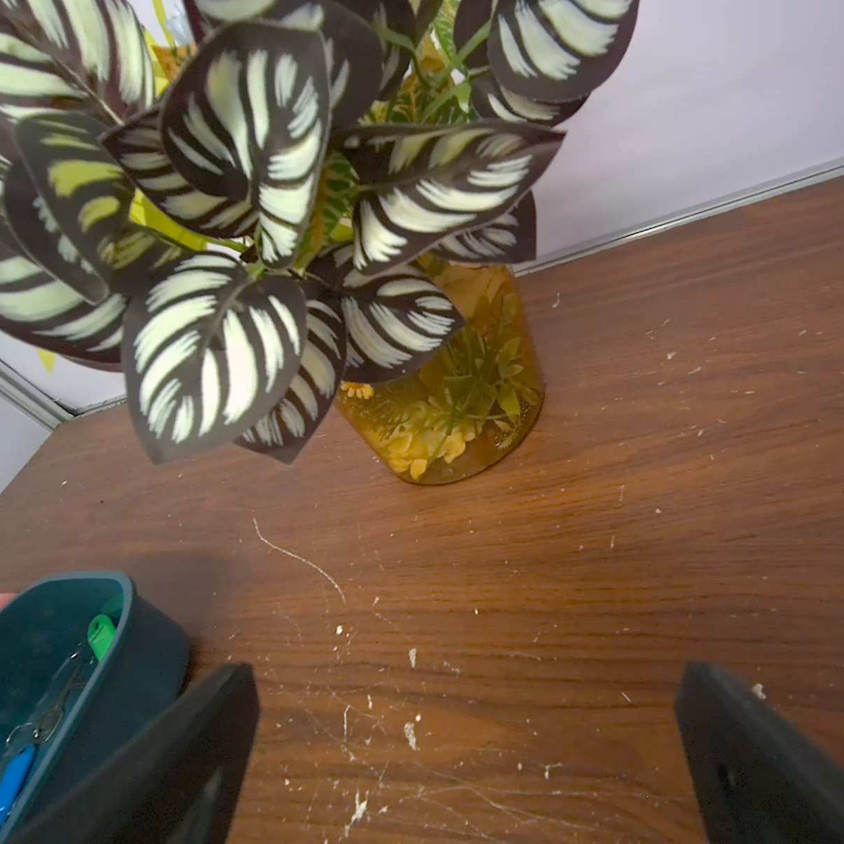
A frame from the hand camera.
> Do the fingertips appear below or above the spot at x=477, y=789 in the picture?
The fingertips appear above the spot at x=477, y=789 in the picture.
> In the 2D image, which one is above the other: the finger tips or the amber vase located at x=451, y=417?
The amber vase located at x=451, y=417 appears above the finger tips in the 2D image.
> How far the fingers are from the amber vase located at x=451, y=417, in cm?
Estimated at 22.2 centimeters.
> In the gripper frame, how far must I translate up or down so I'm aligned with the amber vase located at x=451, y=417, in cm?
Move the gripper 4.6 centimeters down.
